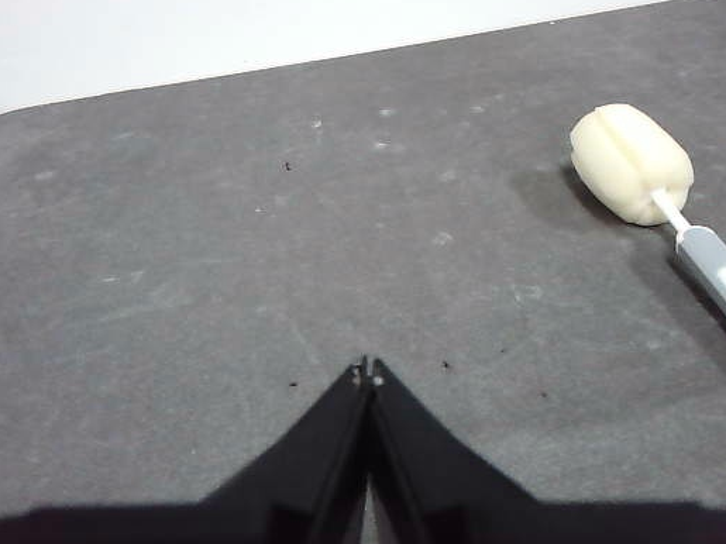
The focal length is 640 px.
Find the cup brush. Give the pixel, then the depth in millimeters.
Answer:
(695,244), 319 millimeters

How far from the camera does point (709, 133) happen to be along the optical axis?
46.6cm

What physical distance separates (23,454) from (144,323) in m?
0.092

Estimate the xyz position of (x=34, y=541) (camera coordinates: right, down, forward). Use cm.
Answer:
(-2.7, 2.3, 5.5)

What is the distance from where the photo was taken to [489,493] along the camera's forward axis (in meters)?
0.081

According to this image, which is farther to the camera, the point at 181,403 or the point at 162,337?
the point at 162,337

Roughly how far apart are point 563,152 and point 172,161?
0.322 metres

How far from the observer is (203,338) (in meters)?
0.345

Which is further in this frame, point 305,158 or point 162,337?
point 305,158

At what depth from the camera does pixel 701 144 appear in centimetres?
45.3

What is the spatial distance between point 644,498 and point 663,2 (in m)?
0.694

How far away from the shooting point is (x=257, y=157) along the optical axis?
536 mm

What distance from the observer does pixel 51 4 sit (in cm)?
66.1

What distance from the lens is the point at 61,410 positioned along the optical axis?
0.313 metres

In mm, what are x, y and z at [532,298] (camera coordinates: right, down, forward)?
(89, 14, 336)

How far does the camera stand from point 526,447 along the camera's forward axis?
0.260 m

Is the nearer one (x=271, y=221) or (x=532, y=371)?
(x=532, y=371)

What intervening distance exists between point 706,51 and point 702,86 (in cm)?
9.1
